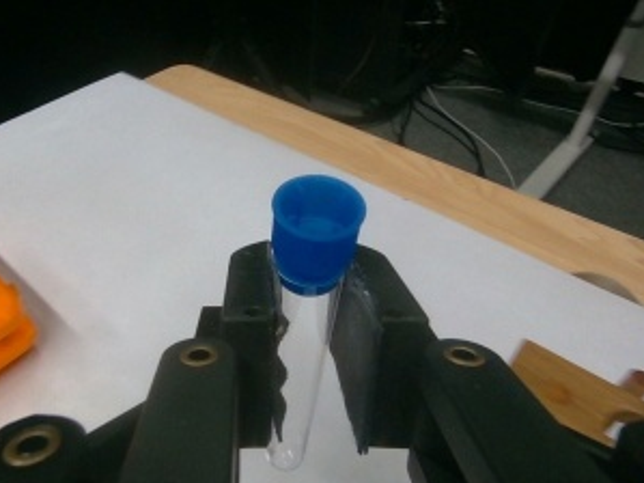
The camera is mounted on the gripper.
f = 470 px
Query: Does the smooth blue cap at <317, 203> measure less than 3 cm from side to side?
Result: Yes.
Query: What is the real-world size of the smooth blue cap at <317, 203> at its longest? (Unit: cm)
Result: Roughly 1.8 cm.
